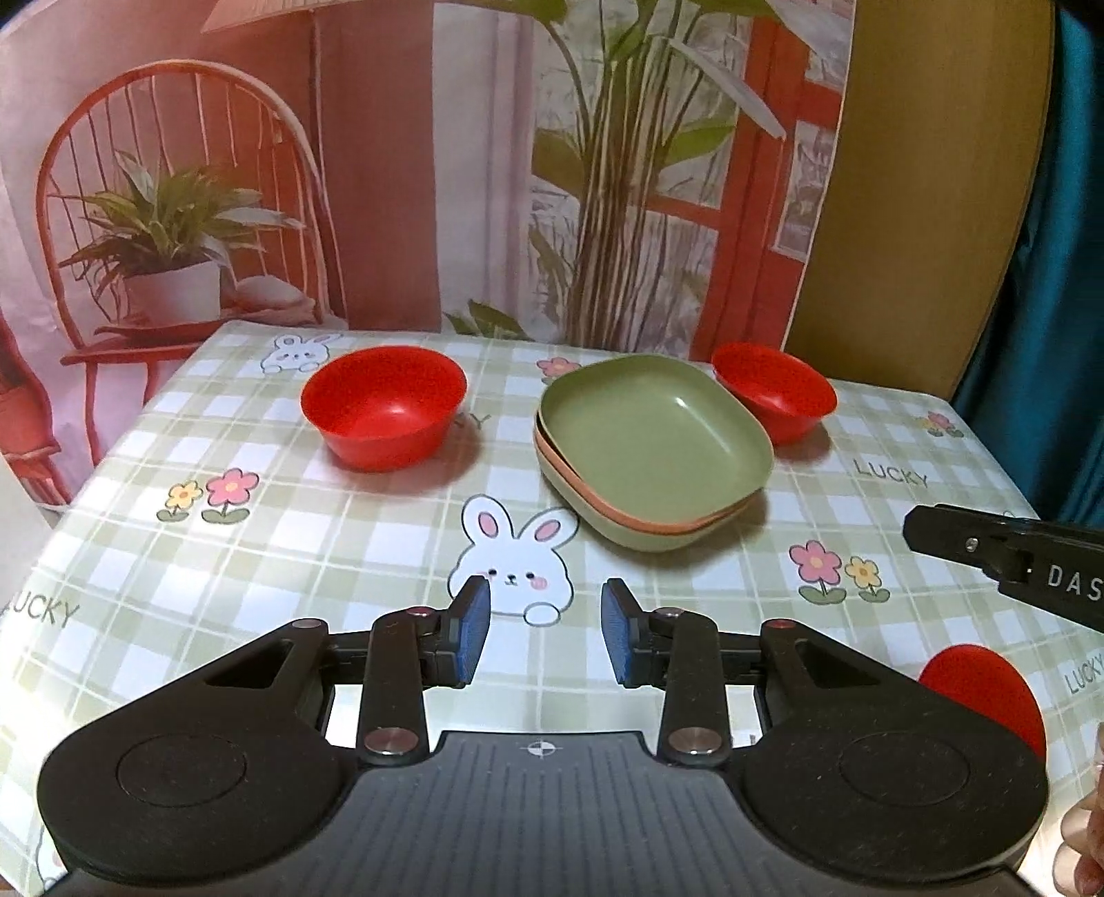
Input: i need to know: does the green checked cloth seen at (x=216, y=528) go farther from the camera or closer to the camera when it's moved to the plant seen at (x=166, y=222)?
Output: farther
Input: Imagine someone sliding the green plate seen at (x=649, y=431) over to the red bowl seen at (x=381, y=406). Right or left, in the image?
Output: left
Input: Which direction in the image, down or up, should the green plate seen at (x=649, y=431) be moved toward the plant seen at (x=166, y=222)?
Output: up
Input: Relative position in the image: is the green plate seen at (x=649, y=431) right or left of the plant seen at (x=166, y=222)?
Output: right
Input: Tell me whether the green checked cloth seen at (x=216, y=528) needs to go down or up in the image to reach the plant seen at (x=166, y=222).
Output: up
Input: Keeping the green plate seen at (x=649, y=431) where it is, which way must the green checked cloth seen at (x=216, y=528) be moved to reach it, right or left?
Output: right
